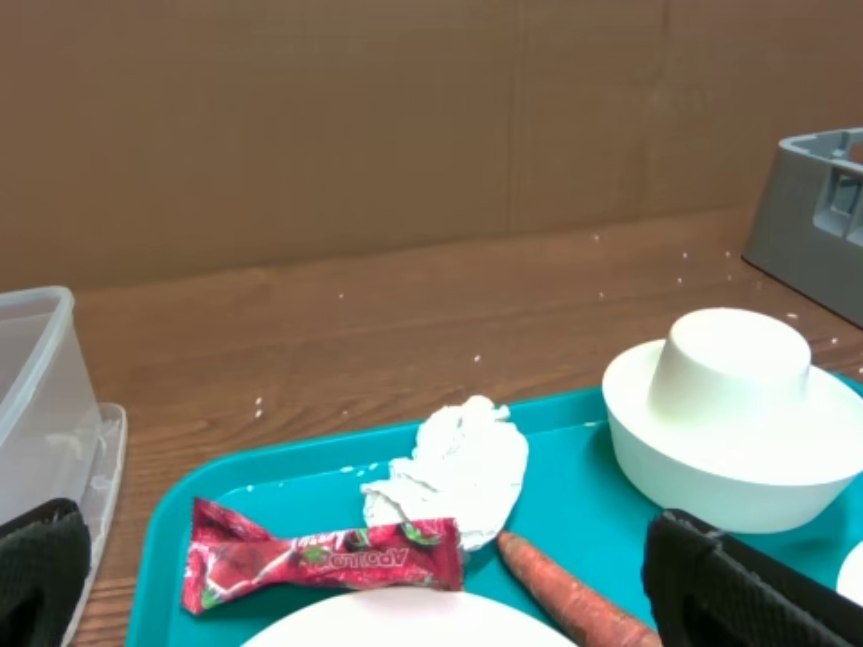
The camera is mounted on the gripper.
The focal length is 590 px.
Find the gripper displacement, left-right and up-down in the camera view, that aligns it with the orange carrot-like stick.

right by 8.8 centimetres / down by 14.1 centimetres

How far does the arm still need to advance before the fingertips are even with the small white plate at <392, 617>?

about 9.6 centimetres

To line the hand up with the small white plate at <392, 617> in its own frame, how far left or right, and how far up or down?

right by 1.1 centimetres / down by 14.7 centimetres

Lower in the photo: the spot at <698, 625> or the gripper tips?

the spot at <698, 625>

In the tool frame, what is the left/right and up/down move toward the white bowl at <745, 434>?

right by 16.9 centimetres / down by 8.6 centimetres

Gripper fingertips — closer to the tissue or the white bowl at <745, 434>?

the tissue

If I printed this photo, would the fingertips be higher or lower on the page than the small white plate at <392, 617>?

higher

